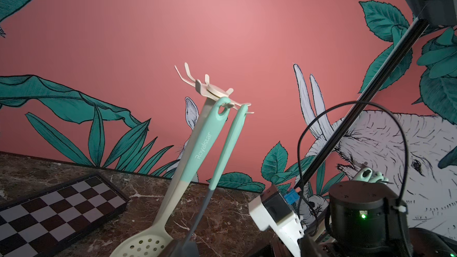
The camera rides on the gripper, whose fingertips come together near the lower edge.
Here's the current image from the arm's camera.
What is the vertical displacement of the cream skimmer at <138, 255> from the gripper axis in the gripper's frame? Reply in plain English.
17.5 cm down in the wrist view.
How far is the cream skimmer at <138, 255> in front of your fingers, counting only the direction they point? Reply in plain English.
About 11.1 cm.
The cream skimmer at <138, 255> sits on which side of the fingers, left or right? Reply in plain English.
Looks like left.
